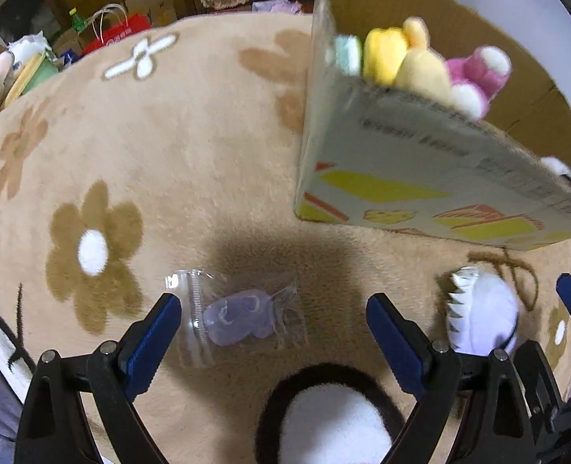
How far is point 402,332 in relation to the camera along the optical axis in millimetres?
81

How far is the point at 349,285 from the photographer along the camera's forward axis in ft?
0.473

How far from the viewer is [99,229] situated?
0.476ft

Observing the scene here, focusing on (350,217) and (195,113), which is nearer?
(350,217)

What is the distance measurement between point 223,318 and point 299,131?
0.135 m

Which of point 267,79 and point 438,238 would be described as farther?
point 267,79

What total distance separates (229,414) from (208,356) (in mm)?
44

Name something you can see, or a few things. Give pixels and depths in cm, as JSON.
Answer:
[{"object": "bagged purple charm", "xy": [238, 322], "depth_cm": 13.4}]

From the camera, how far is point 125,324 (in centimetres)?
13.2

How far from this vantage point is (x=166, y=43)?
18.4 centimetres

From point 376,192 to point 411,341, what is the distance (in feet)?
0.199

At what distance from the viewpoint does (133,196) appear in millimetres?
150

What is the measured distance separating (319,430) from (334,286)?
0.103m

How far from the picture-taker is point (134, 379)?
5.7 centimetres

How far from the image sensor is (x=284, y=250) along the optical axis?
0.146m

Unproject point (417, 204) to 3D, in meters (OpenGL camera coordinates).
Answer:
(0.061, 0.013, -0.100)

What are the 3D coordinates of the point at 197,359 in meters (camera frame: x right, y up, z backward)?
(-0.054, -0.081, -0.130)

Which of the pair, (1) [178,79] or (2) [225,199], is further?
(1) [178,79]
